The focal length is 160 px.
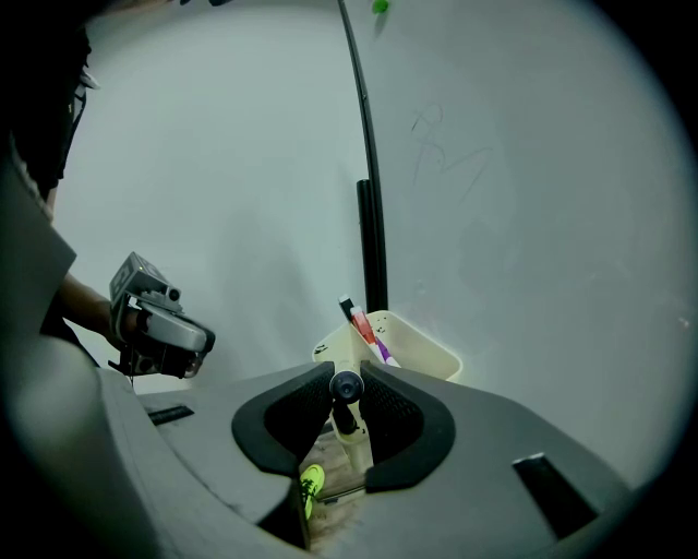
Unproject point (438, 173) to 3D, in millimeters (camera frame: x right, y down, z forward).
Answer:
(66, -77, 100)

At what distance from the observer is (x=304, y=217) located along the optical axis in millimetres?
577

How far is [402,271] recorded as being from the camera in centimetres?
16.6

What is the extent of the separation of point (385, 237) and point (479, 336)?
0.446 feet

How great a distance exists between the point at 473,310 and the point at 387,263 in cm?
11.0

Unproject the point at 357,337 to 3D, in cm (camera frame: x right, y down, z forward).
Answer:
(0.9, 6.5, 17.3)

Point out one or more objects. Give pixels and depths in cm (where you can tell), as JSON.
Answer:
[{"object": "whiteboard marker", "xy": [346, 387]}, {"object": "cream marker bin", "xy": [420, 348], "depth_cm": 14.9}]

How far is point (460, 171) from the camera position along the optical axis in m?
0.084

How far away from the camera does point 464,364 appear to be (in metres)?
0.104

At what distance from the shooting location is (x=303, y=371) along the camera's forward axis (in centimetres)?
9.1

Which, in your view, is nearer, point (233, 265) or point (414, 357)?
point (414, 357)

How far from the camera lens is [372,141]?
16.4 centimetres

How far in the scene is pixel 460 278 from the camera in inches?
4.06

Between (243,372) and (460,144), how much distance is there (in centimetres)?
86.7

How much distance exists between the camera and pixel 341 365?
193 millimetres

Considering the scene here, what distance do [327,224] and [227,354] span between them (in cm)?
65.7

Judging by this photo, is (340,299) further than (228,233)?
No

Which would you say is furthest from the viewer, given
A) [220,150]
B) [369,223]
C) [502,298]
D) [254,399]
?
[220,150]
